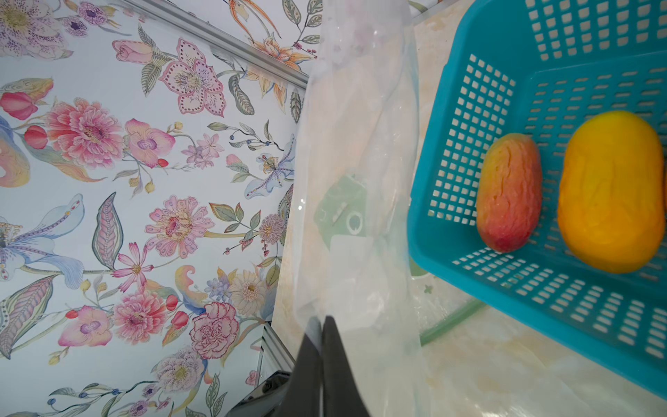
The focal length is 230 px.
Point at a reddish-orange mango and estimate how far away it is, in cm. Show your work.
Pixel: (508, 195)
Edge pixels: (503, 252), (517, 133)
Size in the image = sqrt((517 - 503)**2 + (252 - 133)**2) = 120 px
True size ~ 11.4 cm
Distance = focal length * true size / size in the image = 230 * 11.4 / 120 = 21.9 cm
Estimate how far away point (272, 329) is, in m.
0.72
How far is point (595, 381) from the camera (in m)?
0.21
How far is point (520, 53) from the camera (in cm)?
24.9
